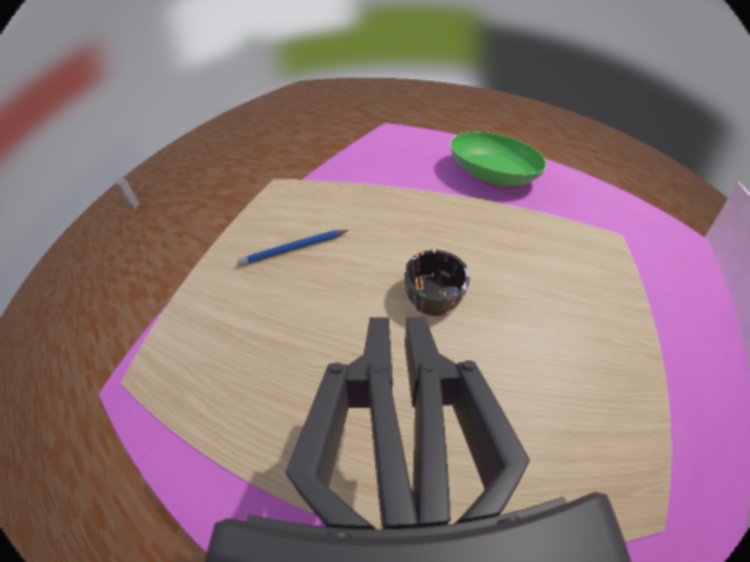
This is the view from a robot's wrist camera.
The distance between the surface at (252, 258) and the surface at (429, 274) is 0.19 meters.
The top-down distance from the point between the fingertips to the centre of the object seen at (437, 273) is 0.09 meters.
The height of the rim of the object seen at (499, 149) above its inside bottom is 0.03 meters.
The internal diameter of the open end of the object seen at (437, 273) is 0.05 meters.
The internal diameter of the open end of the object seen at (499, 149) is 0.15 meters.
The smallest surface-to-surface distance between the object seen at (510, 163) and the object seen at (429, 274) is 0.16 meters.
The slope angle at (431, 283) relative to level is 0°.
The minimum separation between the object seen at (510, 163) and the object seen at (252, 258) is 0.18 meters.
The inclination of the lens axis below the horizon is 50°.
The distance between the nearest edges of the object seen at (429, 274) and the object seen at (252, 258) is 0.09 meters.
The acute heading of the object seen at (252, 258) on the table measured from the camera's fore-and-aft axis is 77°.
